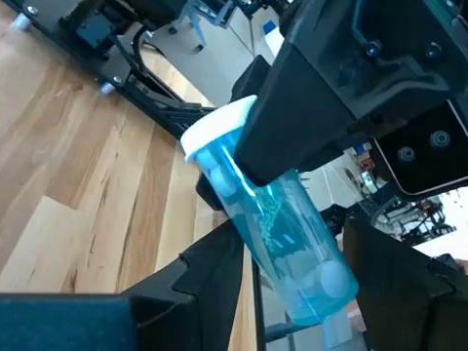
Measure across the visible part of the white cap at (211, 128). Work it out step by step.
Physical size ≈ 2.8 cm
Endpoints: (183, 147), (256, 100)
Apparent size = sqrt((256 - 183)^2 + (147 - 100)^2) = 87 px
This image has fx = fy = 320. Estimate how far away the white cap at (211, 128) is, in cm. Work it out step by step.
Depth = focal length * physical size / apparent size = 320 * 2.8 / 87 = 10.3 cm
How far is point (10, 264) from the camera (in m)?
0.24
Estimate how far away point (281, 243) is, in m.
0.10
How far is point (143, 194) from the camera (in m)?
0.39
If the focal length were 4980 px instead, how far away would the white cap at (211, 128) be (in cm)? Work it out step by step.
Depth = focal length * physical size / apparent size = 4980 * 2.8 / 87 = 160.3 cm
